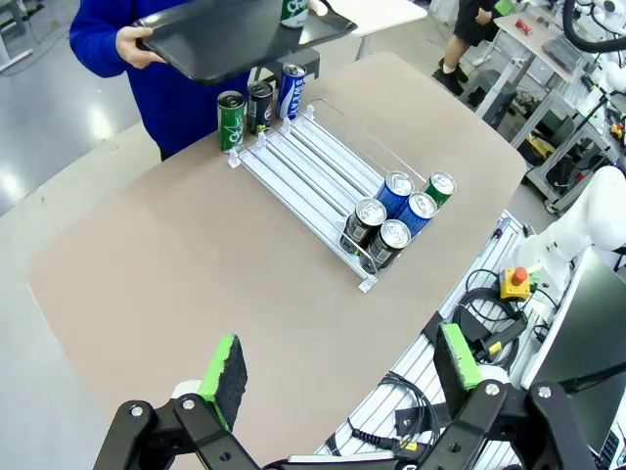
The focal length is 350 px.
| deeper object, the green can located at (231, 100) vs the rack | the rack |
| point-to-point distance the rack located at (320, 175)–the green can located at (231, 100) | 23.9 cm |
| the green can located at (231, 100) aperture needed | 5.0 cm |
